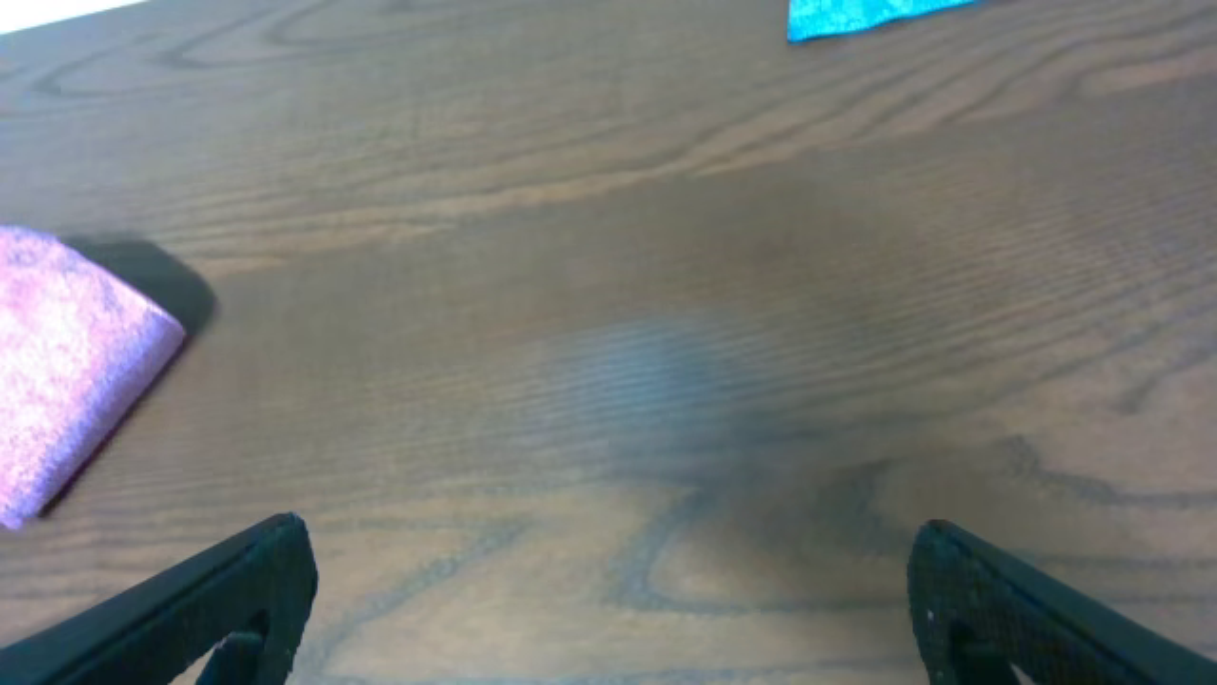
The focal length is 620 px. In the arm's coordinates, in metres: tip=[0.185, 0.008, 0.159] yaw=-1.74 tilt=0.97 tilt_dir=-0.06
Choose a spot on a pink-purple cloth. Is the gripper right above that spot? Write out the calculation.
Pink-purple cloth: at (90, 339)
Where the gripper would land: (675, 649)
Error right in the image ≈ -0.286 m
Error up in the image ≈ 0.139 m
Image right, in the arm's axes = (cos(yaw), sin(yaw)) = (cos(-1.74), sin(-1.74)) = (-0.168, -0.986)
Image up, in the arm's axes = (-sin(yaw), cos(yaw)) = (0.986, -0.168)
Move = error right × image right + error up × image up = -0.286 × (-0.168, -0.986) + 0.139 × (0.986, -0.168) = (0.185, 0.259) m
New position = tip + move = (0.185, 0.008) + (0.185, 0.259) = (0.370, 0.267) m
Distance to move = √(0.185² + 0.259²) = 0.318 m
Lined up (within 0.02 m)? 0.318 ≥ 0.02, so no
